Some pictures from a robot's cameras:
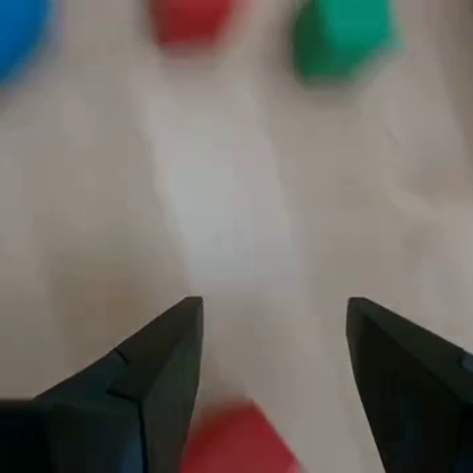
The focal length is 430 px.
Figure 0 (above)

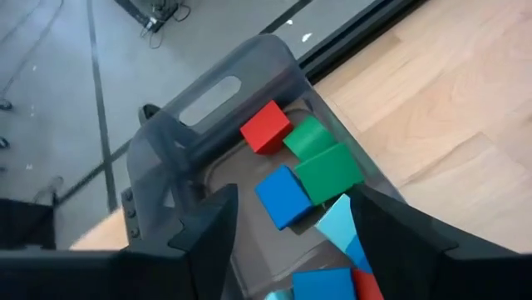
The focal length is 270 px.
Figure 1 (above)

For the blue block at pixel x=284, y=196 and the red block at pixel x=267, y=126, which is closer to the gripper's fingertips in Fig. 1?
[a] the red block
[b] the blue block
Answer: b
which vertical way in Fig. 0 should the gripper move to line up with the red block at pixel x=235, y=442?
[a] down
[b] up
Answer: a
